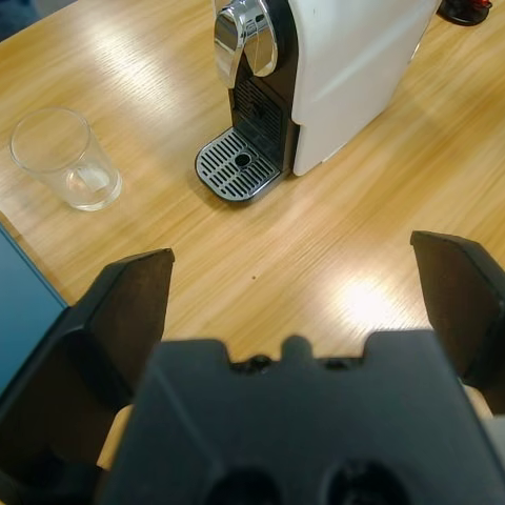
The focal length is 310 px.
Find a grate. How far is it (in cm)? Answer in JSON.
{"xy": [231, 167], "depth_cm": 36.0}
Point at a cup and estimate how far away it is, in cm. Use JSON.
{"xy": [54, 146], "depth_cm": 32.5}
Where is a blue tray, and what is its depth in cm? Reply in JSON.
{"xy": [0, 304], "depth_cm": 32.0}
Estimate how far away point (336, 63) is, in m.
0.252
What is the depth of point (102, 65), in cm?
40.8
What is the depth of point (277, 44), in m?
0.220
